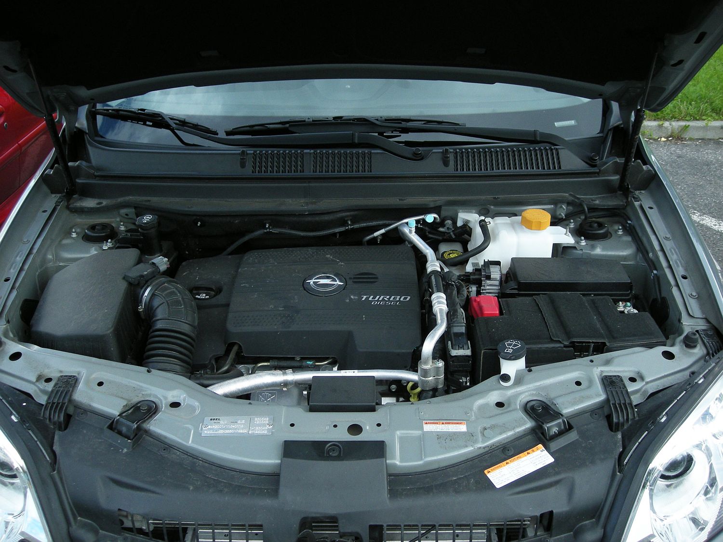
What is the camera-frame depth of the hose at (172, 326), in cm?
141.3
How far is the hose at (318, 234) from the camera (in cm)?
171.1
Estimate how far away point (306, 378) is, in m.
1.236
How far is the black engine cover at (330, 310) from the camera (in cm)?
145.8
